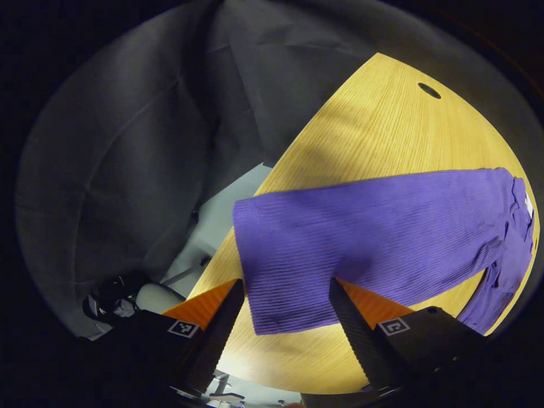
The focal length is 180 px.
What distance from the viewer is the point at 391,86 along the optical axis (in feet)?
0.62

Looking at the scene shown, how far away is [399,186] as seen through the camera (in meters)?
0.14

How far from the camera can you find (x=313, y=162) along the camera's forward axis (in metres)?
0.16

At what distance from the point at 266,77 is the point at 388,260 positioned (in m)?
0.68

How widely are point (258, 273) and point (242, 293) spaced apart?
2.5 centimetres

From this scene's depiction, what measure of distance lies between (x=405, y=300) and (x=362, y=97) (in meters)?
0.27

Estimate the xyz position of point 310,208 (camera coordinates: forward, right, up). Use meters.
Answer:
(0.146, 0.032, -0.004)

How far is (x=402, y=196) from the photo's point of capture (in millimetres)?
142

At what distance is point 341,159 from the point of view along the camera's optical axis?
158mm

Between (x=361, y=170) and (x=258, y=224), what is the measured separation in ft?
0.36

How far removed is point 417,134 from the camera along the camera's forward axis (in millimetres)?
163

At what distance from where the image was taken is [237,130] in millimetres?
688

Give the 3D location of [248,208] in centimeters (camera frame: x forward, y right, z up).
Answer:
(15.1, -2.0, -0.5)

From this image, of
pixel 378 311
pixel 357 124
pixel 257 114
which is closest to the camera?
pixel 378 311

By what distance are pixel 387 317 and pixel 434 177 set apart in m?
0.18

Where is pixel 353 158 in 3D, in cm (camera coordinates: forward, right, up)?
(15.7, 7.8, 5.0)

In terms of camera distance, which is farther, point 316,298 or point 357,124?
point 357,124

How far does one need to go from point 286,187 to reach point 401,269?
136mm

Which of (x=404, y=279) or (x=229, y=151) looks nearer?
(x=404, y=279)

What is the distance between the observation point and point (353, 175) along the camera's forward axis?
0.15 m

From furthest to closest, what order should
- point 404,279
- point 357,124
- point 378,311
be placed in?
point 357,124
point 404,279
point 378,311

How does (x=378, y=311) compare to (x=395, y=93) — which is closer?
(x=378, y=311)

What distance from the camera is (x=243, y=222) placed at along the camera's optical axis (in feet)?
0.49
